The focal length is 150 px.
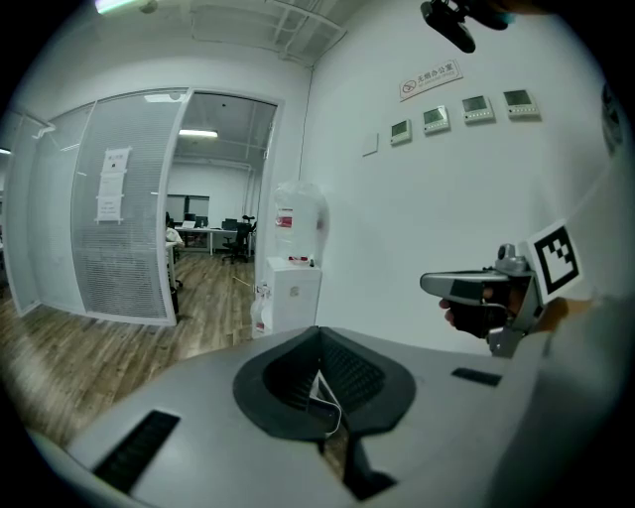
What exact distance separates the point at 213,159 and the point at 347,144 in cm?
446.8

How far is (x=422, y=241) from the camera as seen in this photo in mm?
390

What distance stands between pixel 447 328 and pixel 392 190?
1.543ft

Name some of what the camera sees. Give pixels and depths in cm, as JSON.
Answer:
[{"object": "dispenser", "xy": [291, 289], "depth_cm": 80.7}]

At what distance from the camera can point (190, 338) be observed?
40.84 inches

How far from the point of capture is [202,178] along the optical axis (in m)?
3.503

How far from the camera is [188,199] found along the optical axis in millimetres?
3568

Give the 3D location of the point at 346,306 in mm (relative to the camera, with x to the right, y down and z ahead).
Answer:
(146, 247, 688)

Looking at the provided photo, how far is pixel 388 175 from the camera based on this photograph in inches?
19.05

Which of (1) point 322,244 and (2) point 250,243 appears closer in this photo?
(1) point 322,244

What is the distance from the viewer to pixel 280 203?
782mm

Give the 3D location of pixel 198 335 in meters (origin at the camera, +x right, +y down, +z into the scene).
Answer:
(-1.110, 0.773, 1.109)

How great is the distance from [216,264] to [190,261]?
72.9cm

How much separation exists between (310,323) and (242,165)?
4.857 meters

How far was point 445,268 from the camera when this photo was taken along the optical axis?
32.7cm

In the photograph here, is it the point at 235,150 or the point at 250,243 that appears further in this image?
the point at 250,243

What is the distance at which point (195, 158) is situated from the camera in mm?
3105
